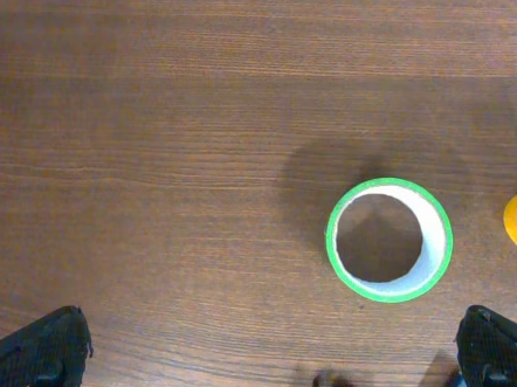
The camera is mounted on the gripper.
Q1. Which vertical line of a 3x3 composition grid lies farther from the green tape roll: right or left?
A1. Left.

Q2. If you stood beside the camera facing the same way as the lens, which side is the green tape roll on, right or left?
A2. Right.

